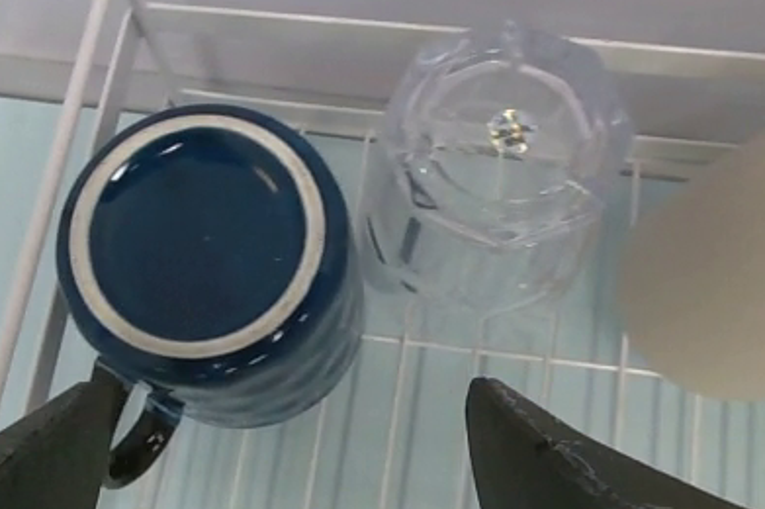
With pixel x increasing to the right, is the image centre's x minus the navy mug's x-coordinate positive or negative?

Positive

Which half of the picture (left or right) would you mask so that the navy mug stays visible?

Right

